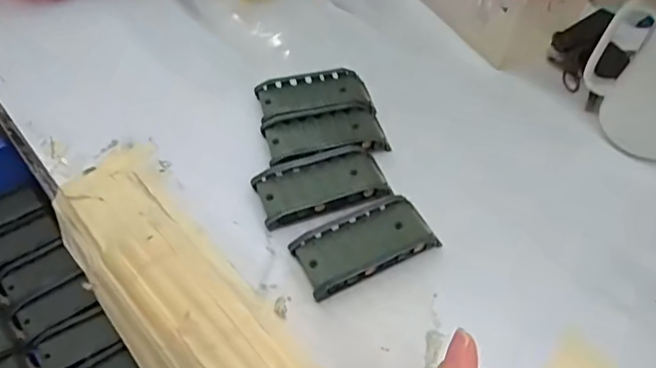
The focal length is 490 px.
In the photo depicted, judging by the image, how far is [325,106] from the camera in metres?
0.41

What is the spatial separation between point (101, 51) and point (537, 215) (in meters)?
0.44

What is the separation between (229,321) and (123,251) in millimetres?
91

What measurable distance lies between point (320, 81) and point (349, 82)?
0.085ft

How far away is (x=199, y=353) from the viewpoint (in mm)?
286

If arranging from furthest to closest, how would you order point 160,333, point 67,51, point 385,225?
1. point 67,51
2. point 385,225
3. point 160,333

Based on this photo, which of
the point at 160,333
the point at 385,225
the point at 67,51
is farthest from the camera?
the point at 67,51

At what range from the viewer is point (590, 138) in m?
0.45

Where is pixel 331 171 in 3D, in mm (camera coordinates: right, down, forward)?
(3, -10, 369)

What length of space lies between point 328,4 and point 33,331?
438 millimetres

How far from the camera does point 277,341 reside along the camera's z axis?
295mm

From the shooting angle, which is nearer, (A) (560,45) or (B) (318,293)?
(B) (318,293)

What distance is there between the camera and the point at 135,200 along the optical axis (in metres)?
0.35

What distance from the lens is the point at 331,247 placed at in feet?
1.08

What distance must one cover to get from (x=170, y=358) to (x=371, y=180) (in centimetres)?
18.1

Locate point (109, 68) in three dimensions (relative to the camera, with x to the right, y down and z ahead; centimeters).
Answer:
(-20.2, -10.7, 45.2)

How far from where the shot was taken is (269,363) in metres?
0.28

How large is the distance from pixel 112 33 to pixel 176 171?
7.78 inches

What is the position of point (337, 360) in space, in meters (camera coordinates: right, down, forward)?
(0.005, 0.106, 0.293)

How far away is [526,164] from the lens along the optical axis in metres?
0.47

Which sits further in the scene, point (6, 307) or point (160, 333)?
point (6, 307)

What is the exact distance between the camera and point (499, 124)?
0.48 meters

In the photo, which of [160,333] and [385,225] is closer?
[160,333]
